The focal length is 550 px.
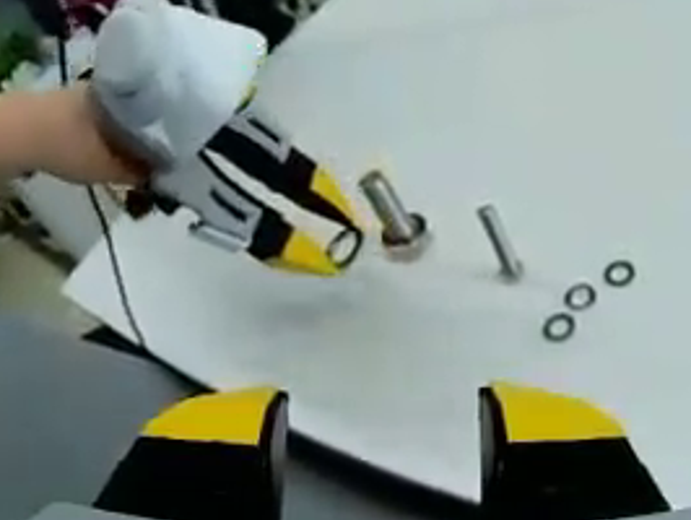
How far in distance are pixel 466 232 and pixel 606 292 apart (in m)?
0.118

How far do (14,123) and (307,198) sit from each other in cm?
19.3

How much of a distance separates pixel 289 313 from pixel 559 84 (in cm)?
30.5

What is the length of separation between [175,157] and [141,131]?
0.024 m

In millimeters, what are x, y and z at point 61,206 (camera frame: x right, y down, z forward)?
(-1249, -186, 2185)

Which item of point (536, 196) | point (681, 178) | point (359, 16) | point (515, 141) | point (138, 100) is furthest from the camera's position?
point (359, 16)

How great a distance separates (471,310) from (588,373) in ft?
0.293

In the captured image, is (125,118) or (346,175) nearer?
(125,118)

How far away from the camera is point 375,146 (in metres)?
0.519

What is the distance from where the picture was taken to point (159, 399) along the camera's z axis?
1.351 feet

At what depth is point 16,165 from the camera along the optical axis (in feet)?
0.903

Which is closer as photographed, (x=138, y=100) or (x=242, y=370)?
(x=138, y=100)

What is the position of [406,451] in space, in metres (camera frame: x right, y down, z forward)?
(0.033, 0.109, 0.296)

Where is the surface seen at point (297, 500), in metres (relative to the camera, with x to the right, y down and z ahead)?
(-0.028, 0.146, 0.309)

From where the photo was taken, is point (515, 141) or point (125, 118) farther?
point (515, 141)

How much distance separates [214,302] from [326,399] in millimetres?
166

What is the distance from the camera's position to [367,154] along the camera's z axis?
0.515m

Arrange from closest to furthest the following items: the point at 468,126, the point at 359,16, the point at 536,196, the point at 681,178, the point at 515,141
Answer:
the point at 681,178, the point at 536,196, the point at 515,141, the point at 468,126, the point at 359,16

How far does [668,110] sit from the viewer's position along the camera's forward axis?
358mm

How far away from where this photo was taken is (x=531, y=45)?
510 mm

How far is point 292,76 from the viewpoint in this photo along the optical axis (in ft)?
2.436

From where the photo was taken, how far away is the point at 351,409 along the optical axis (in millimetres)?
332

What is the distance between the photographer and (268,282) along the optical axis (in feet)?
1.491
